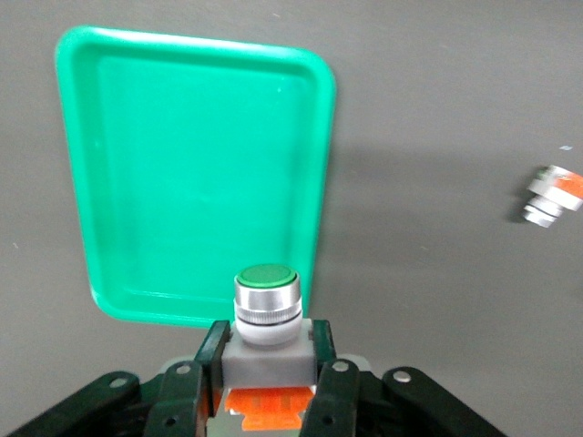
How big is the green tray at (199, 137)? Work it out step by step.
Real span ≈ 33.6 cm
Opposite edges: (169, 323), (199, 38)
Apparent span = √((199 - 169)² + (323 - 38)²) = 287 px
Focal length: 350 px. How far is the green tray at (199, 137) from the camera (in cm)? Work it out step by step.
Depth = focal length · real span / apparent span = 350 · 33.6 / 287 = 41.0 cm
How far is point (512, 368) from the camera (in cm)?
50.6
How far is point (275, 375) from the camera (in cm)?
13.1
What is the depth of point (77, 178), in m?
0.376
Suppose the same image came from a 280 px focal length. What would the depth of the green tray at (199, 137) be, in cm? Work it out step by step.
Depth = focal length · real span / apparent span = 280 · 33.6 / 287 = 32.8 cm
